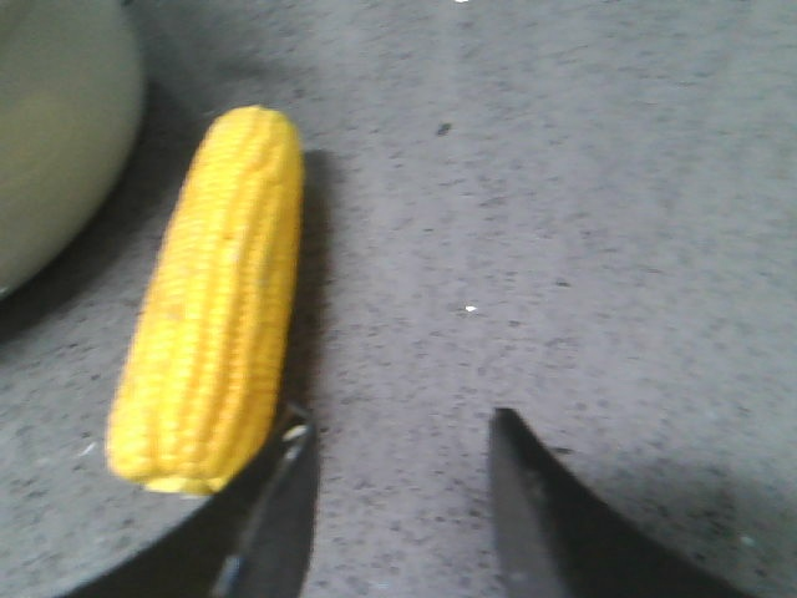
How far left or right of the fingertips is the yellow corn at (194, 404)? left: 6.4 centimeters
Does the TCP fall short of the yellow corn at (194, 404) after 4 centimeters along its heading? yes
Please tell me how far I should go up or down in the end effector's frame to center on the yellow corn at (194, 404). down: 2.9 centimeters
